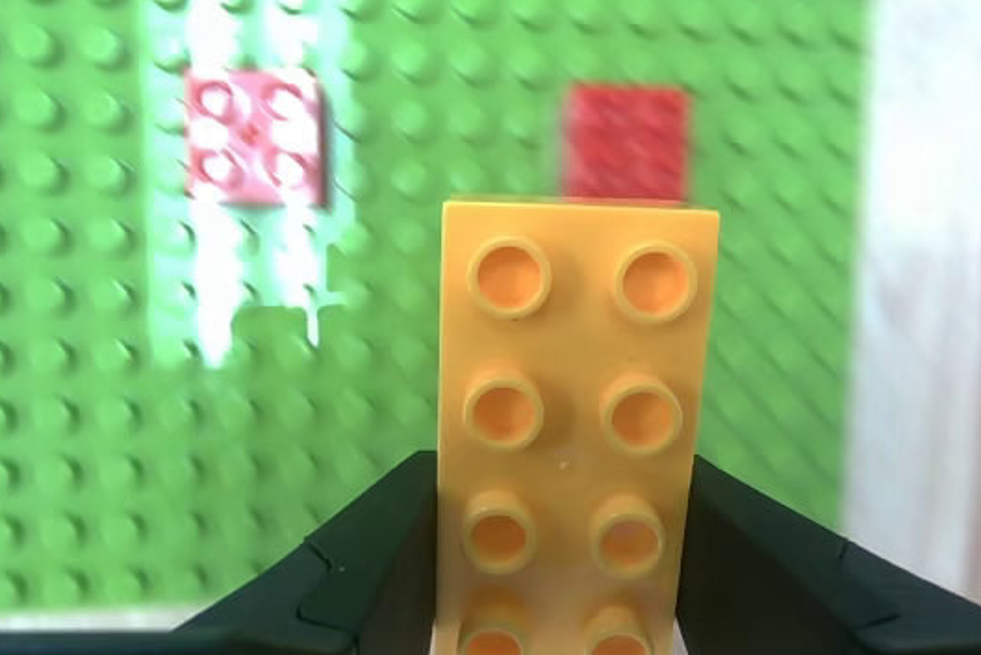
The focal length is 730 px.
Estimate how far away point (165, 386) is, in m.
0.203
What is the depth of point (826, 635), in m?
0.062
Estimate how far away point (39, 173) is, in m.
0.193
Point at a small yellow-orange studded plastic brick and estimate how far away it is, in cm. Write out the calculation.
Location: (577, 305)
Edges: (438, 438), (692, 446)
Span in pixels = √((692 - 438)² + (446 - 438)²) = 254 px
Physical span ≈ 3.2 cm
Distance from the camera = focal length · physical span / span in pixels = 730 · 3.2 / 254 = 9.2 cm
